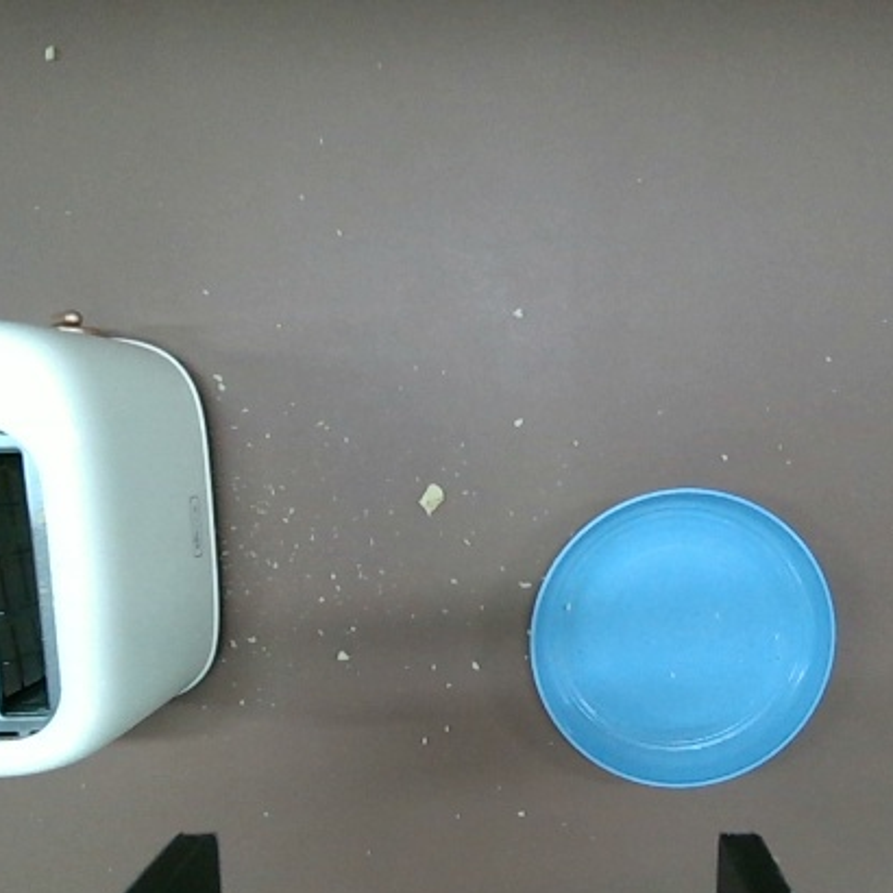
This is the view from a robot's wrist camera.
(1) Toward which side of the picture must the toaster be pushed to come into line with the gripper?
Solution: right
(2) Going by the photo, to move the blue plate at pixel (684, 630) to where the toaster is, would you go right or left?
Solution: left
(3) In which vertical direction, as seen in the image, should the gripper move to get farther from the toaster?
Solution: down
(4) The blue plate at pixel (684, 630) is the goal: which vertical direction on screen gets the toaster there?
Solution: down
